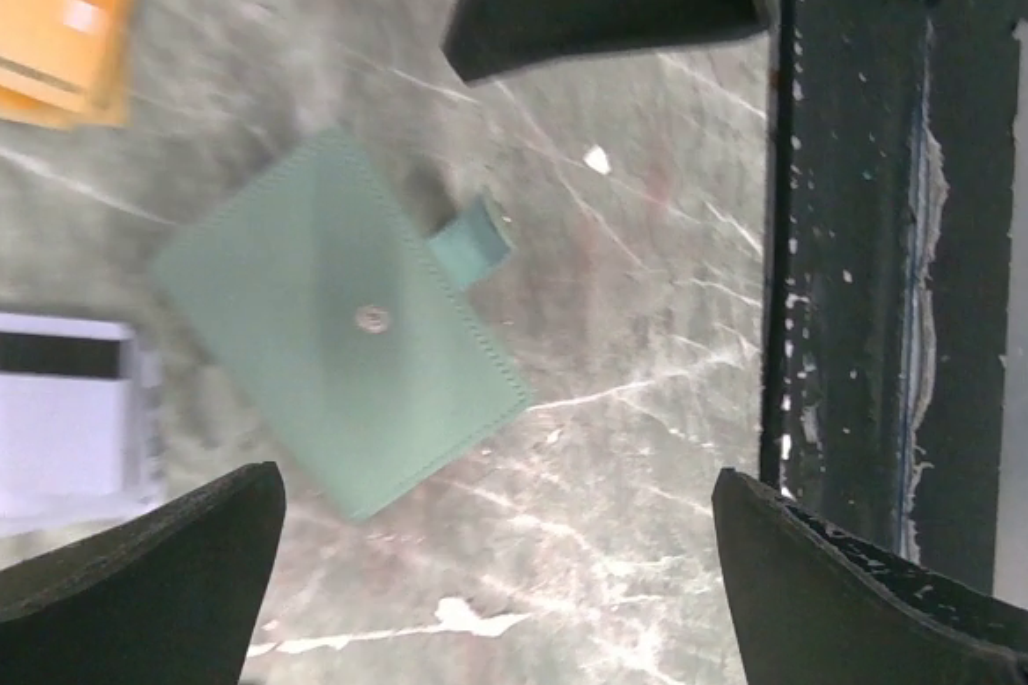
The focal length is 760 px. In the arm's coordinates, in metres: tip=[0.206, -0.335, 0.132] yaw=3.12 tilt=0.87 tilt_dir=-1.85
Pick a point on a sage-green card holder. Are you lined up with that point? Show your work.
Sage-green card holder: pixel (307, 280)
Where the gripper would land if it went straight down: (416, 432)
Error right in the picture ≈ -0.034 m
Error up in the picture ≈ 0.046 m
Picture right, in the arm's axes = (cos(yaw), sin(yaw)) = (cos(3.12), sin(3.12)) = (-1.000, 0.022)
Picture up, in the arm's axes = (-sin(yaw), cos(yaw)) = (-0.022, -1.000)
Move = error right × picture right + error up × picture up = -0.034 × (-1.000, 0.022) + 0.046 × (-0.022, -1.000) = (0.033, -0.047) m
Target = tip + move = (0.206, -0.335) + (0.033, -0.047) = (0.239, -0.382) m
Distance to move = √(0.033² + (-0.047)²) = 0.057 m
Lined up (within 0.02 m)? 0.057 ≥ 0.02, so no
